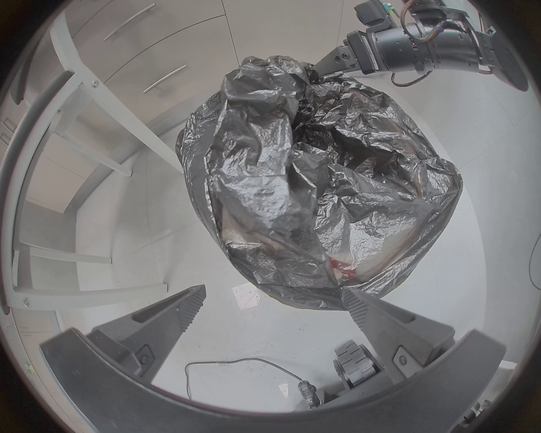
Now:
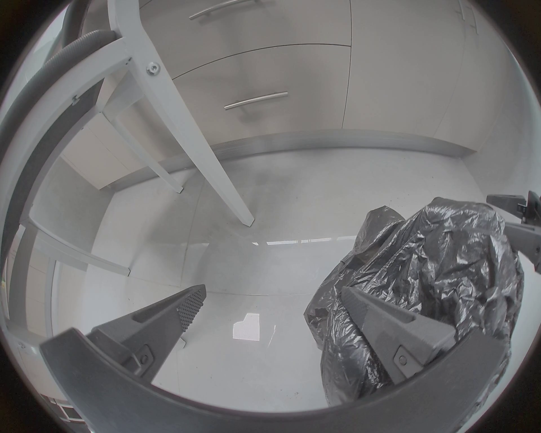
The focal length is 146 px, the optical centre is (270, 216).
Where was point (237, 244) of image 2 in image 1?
[182, 189]
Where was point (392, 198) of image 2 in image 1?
hidden
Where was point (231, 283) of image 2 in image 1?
[185, 218]
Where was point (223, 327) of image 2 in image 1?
[189, 255]
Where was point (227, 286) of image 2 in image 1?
[183, 222]
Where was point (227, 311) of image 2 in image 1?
[188, 240]
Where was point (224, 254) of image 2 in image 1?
[175, 200]
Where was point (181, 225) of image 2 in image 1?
[139, 198]
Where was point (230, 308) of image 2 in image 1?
[189, 237]
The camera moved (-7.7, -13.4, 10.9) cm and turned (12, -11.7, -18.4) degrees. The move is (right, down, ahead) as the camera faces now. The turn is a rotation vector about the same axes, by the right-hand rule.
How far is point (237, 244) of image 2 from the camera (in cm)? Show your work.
In image 1: (182, 189)
Lens distortion: too large to triangulate
Depth by eye ≈ 36.9 cm
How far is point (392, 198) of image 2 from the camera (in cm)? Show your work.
In image 1: hidden, so can't triangulate
Depth by eye ≈ 35.2 cm
